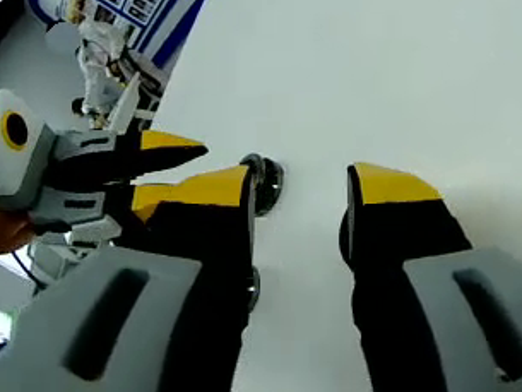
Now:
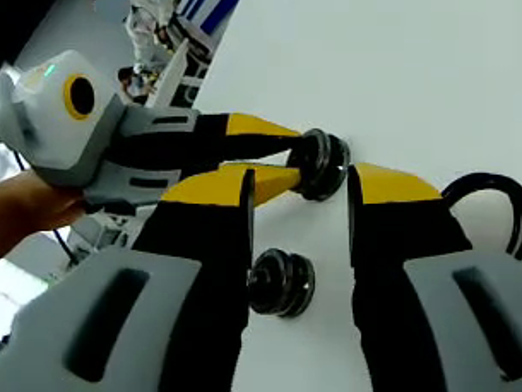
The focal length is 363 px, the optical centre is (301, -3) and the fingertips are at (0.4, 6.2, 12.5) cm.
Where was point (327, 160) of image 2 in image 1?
[263, 180]
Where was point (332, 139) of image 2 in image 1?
[267, 162]
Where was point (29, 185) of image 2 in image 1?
out of view
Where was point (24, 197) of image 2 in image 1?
out of view
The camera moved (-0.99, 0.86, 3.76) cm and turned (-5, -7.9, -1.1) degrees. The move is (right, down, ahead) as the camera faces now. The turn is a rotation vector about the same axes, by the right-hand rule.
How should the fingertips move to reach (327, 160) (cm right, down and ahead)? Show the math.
Same point in image 1: (263, 180)
Lens distortion: too large to triangulate
Depth by eye ≈ 18.5 cm
Right of the camera ≈ 1.4 cm
Down from the camera ≈ 9.0 cm
Offset = (right, down, depth) - fingertips = (1.4, 9.0, 18.5) - (0.4, 6.2, 12.5) = (1.0, 2.8, 6.0) cm
Would the fingertips close on that exact spot? no
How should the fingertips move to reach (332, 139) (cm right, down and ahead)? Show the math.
Same point in image 1: (267, 162)
Lens distortion: too large to triangulate
Depth by eye ≈ 19.8 cm
Right of the camera ≈ 1.8 cm
Down from the camera ≈ 8.2 cm
Offset = (right, down, depth) - fingertips = (1.8, 8.2, 19.8) - (0.4, 6.2, 12.5) = (1.4, 2.0, 7.3) cm
Would the fingertips close on that exact spot? no
